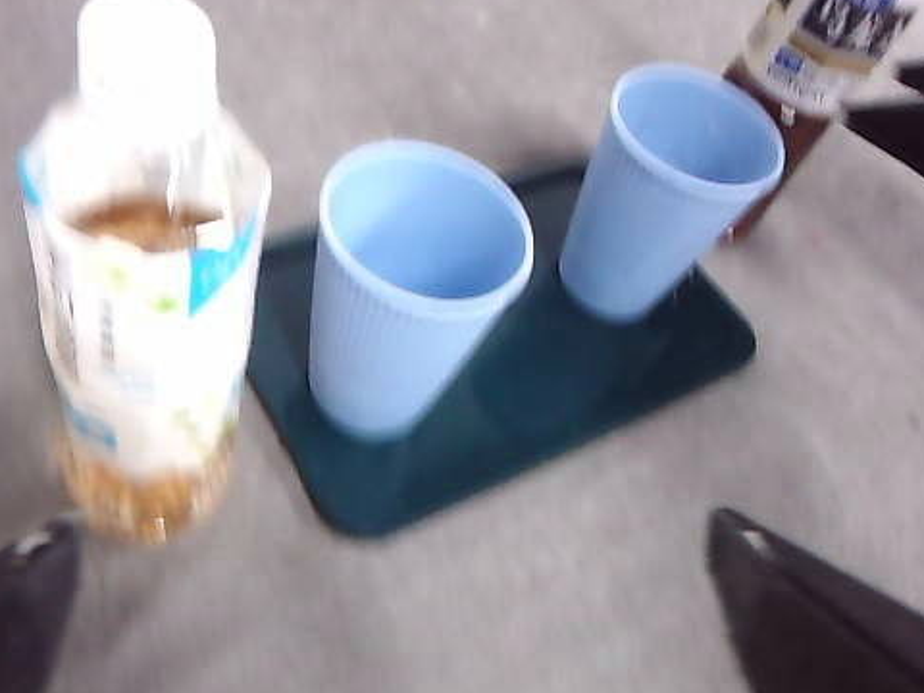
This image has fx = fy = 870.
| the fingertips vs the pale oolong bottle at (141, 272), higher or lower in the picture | lower |
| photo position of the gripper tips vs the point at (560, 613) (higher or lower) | higher |
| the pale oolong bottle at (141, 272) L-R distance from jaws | 6.4 centimeters left |
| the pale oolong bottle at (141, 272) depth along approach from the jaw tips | 10.2 centimeters |
